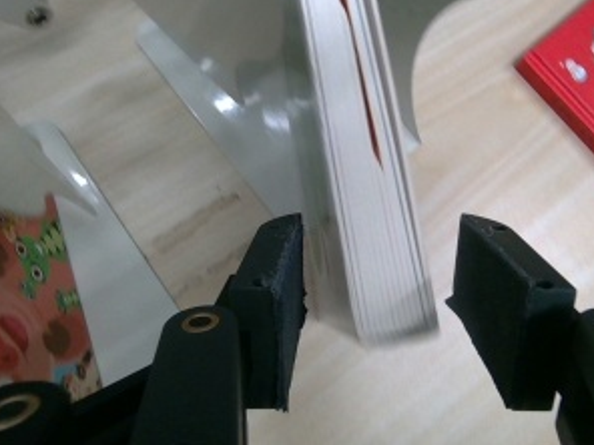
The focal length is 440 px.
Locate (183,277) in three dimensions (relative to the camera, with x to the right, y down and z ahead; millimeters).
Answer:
(-52, 26, 208)

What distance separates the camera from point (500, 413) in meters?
0.201

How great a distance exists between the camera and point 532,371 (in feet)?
0.236

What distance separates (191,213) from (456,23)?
0.599ft

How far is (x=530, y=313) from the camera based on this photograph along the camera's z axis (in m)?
0.069

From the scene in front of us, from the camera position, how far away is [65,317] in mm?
188

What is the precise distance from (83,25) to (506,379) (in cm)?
24.8

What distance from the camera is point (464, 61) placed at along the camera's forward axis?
0.237 meters

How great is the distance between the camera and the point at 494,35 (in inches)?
9.53

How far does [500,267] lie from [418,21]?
12.4 centimetres

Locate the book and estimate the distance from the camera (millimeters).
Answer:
(370, 181), 116 millimeters

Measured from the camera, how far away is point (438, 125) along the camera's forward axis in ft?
0.751

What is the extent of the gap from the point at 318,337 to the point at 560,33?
216 mm

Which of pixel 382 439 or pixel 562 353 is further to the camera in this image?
pixel 382 439

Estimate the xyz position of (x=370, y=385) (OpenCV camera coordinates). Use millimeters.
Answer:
(35, 77, 202)

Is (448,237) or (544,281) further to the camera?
(448,237)

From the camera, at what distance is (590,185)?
226 millimetres

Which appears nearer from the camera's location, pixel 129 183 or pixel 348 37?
pixel 348 37
